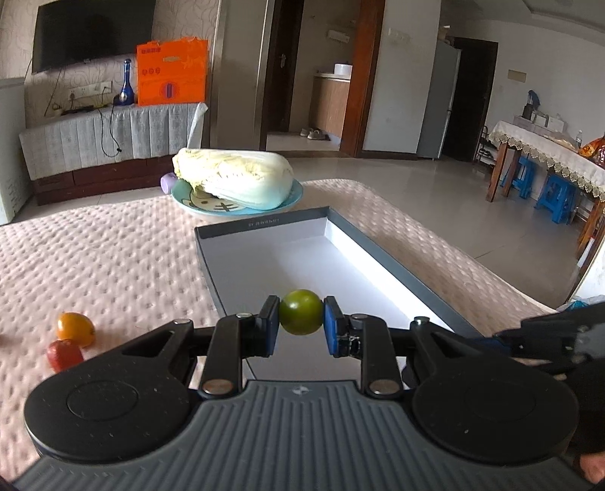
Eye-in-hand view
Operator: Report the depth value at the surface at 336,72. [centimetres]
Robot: 285.5
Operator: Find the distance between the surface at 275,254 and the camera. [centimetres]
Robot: 32.7
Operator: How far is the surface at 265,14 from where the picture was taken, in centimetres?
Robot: 156.2
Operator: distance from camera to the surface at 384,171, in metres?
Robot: 2.477
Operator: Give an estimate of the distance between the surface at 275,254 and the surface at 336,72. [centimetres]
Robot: 320.6
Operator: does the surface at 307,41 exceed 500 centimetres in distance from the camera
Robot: No
